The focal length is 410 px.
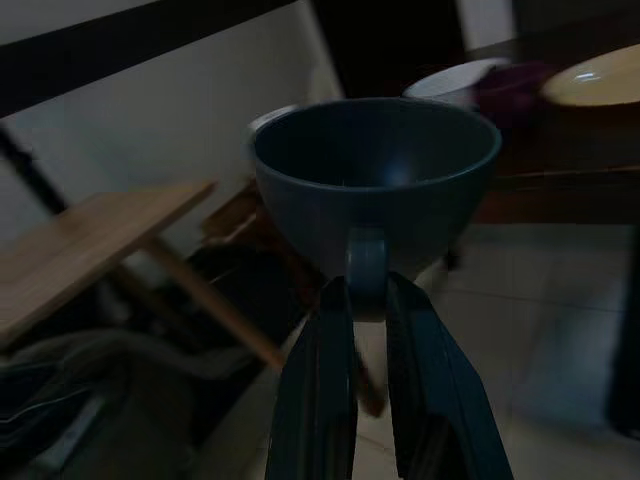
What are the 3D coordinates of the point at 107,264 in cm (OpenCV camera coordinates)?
(-35.0, 5.1, 67.1)

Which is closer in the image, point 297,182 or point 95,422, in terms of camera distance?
point 297,182

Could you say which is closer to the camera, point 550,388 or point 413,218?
point 413,218

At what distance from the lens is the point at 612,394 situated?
82.0 centimetres

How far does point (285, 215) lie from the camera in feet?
0.435

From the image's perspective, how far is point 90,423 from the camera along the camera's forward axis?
0.839 m

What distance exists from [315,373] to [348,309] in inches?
0.86

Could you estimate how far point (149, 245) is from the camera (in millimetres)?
759

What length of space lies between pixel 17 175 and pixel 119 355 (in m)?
0.583

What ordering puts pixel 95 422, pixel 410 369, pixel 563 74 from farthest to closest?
pixel 95 422
pixel 563 74
pixel 410 369

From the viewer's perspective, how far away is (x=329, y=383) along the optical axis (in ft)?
0.229

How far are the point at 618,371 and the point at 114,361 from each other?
3.622ft

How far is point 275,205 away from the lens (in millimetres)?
134

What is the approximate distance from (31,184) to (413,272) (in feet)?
4.162

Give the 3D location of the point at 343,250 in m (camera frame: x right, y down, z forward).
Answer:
(0.008, 0.005, 0.131)

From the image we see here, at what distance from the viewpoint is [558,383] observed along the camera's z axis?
2.879ft

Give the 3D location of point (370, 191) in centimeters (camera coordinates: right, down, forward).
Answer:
(1.4, -1.2, 11.2)

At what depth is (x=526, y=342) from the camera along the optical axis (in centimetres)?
98.7

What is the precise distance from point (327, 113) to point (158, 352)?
101.5cm

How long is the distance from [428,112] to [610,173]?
0.808ft

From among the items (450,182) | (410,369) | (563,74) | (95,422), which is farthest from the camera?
(95,422)

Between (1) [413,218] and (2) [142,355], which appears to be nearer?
(1) [413,218]

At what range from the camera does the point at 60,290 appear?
2.032ft
